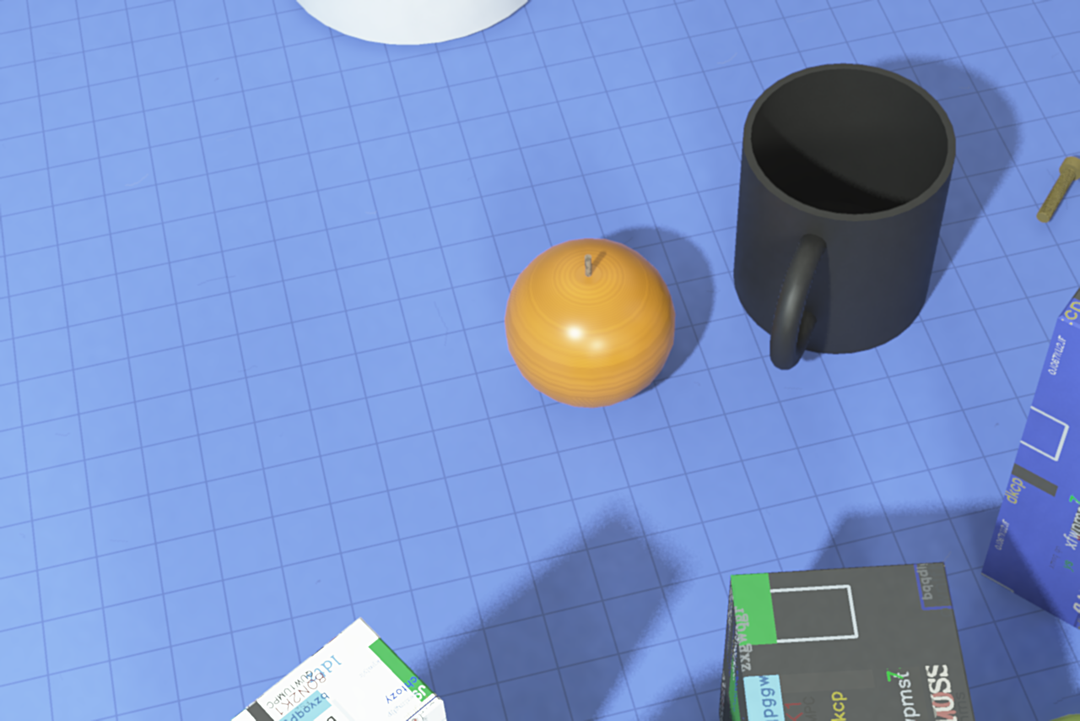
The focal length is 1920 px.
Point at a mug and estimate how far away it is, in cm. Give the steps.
Position in the image: (845, 168)
Edges: (834, 354), (854, 63)
Size in pixels = √((854 − 834)² + (354 − 63)²) = 292 px
True size ≈ 11.3 cm
Depth = focal length × true size ÷ size in pixels = 1920 × 11.3 ÷ 292 = 74.3 cm
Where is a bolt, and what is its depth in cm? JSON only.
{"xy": [1060, 187], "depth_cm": 79.6}
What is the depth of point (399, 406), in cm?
75.3
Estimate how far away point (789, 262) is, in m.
0.724
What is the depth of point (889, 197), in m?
0.784
